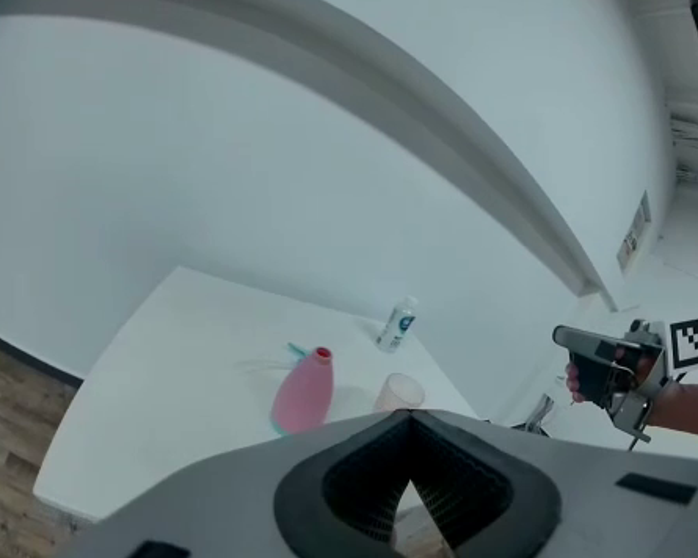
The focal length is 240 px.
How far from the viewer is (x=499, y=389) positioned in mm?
1326

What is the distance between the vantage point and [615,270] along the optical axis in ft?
3.111

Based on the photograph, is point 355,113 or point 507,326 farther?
point 507,326

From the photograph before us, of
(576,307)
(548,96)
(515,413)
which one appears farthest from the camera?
(515,413)

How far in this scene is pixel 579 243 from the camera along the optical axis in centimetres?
78.0

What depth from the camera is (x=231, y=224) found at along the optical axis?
661 mm

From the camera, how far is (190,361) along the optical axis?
0.375m

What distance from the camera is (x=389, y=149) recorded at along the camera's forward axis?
2.169ft

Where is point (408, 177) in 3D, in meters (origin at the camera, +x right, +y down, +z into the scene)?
(0.176, -0.322, 0.703)

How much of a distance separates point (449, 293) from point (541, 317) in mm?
815

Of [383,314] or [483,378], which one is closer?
[383,314]

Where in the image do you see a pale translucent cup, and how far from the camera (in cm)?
(400,394), 36.8 cm

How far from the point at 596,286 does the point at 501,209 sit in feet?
3.857

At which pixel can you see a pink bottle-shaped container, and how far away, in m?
[303, 391], 0.309 m

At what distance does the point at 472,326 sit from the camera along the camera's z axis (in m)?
1.011

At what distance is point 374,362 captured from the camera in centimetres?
59.0

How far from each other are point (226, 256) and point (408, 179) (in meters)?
0.590

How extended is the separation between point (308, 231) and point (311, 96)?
37.5cm

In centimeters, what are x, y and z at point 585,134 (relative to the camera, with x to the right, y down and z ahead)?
(88.8, -62.1, 56.9)
